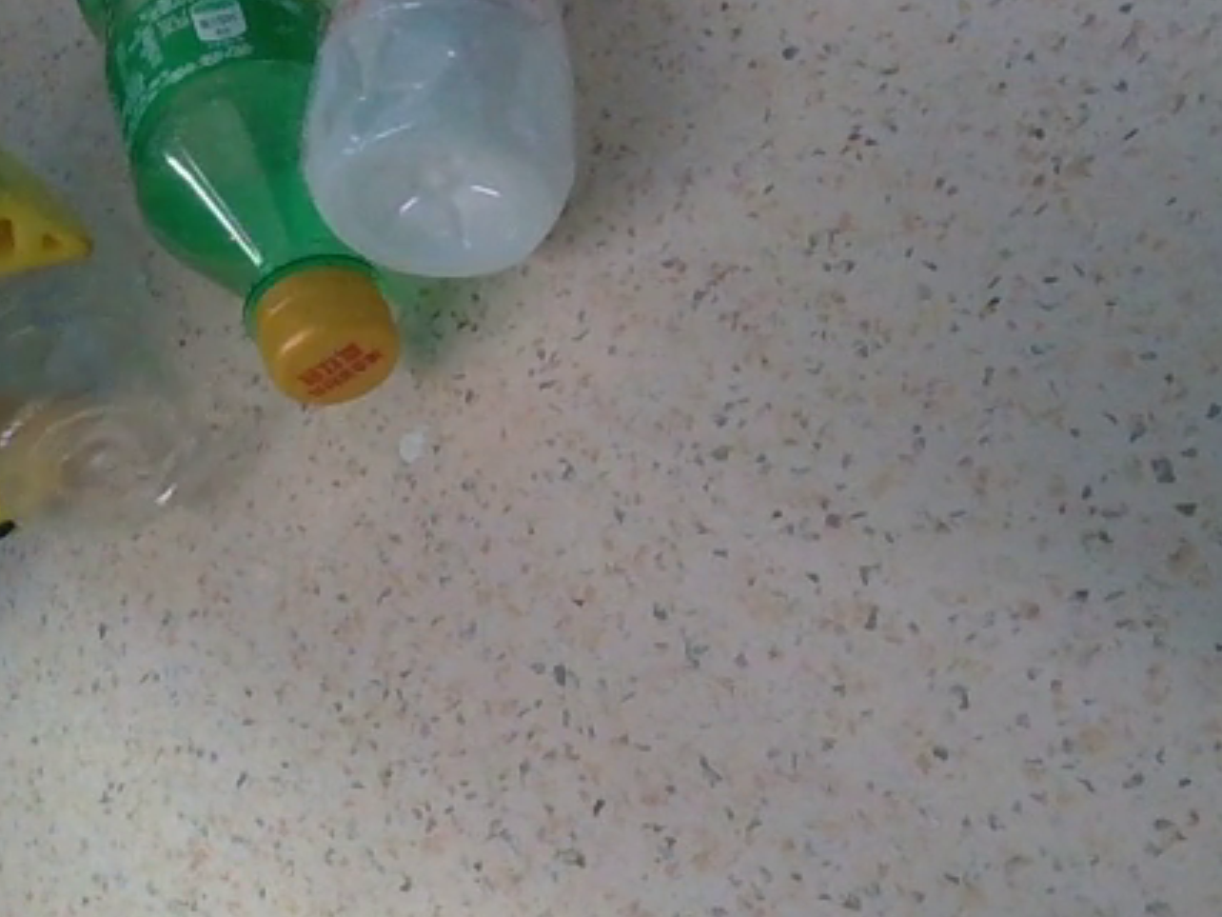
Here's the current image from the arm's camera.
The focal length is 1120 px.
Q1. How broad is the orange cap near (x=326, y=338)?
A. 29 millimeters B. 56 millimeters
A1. A.

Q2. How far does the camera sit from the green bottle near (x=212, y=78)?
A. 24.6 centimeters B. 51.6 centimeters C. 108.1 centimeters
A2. A.

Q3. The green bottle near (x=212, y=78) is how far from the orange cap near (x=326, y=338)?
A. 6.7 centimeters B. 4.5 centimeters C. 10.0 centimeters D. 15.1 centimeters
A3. A.

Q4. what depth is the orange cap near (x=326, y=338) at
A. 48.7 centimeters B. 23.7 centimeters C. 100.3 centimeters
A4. B.

